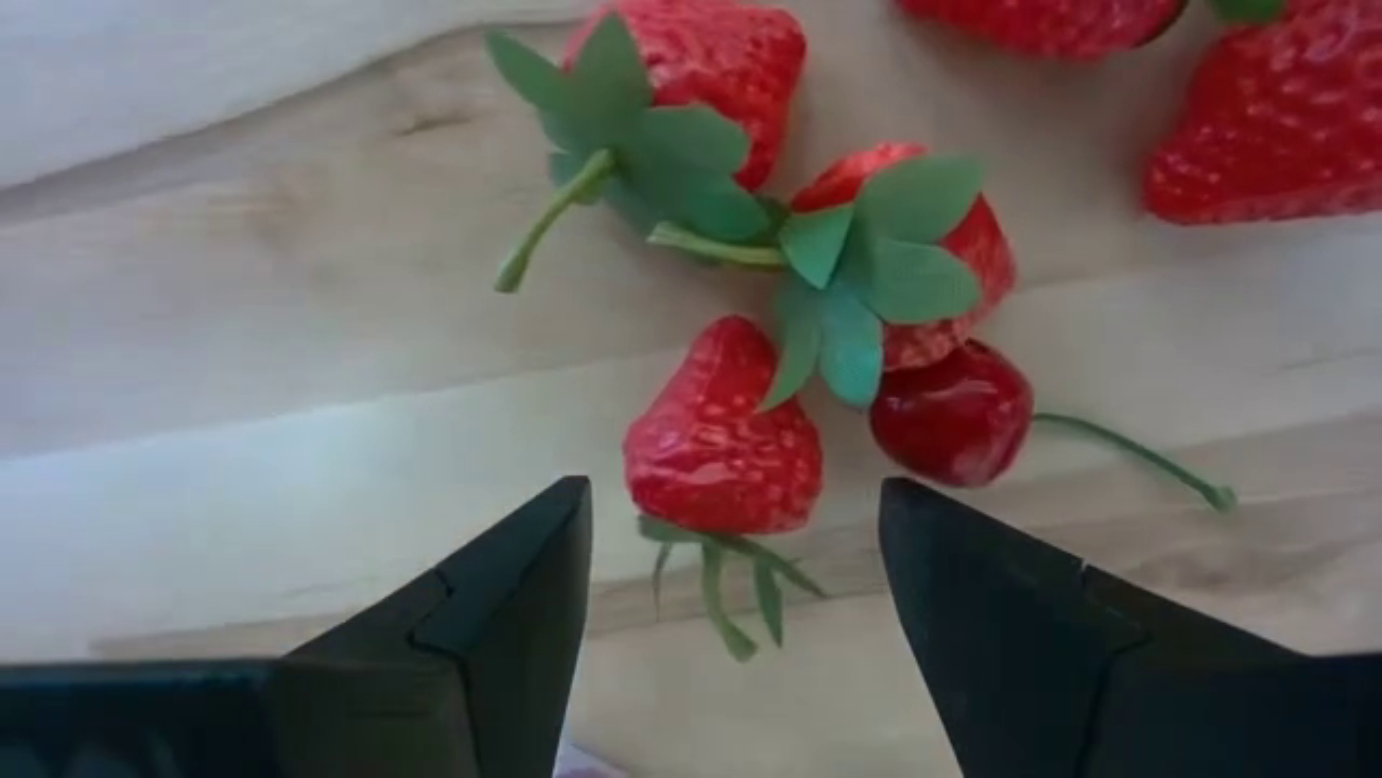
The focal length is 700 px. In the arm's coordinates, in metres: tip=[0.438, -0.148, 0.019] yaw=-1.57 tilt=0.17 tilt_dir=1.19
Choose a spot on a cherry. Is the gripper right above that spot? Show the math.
Cherry: pixel (951, 411)
Going straight down, the gripper lands at: (759, 510)
Error right in the picture ≈ 0.028 m
Error up in the picture ≈ 0.016 m
Picture right, in the arm's axes = (cos(yaw), sin(yaw)) = (cos(-1.57), sin(-1.57)) = (0.001, -1.000)
Picture up, in the arm's axes = (-sin(yaw), cos(yaw)) = (1.000, 0.001)
Move = error right · picture right + error up · picture up = 0.028 · (0.001, -1.000) + 0.016 · (1.000, 0.001) = (0.016, -0.028) m
Goal = tip + move = (0.438, -0.148) + (0.016, -0.028) = (0.454, -0.176) m
Length of the move = √(0.016² + (-0.028)²) = 0.032 m
Lined up (within 0.02 m)? 0.032 ≥ 0.02, so no
